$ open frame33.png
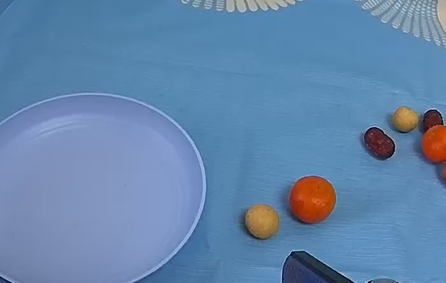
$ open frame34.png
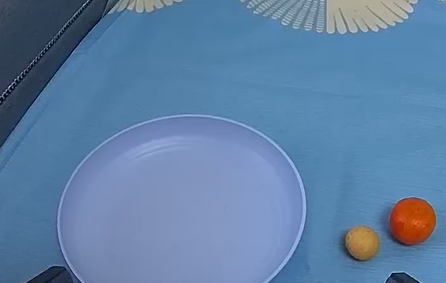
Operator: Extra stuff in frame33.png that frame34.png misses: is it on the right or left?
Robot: Right
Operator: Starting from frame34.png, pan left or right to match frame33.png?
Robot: Right
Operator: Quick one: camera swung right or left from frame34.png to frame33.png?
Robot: Right
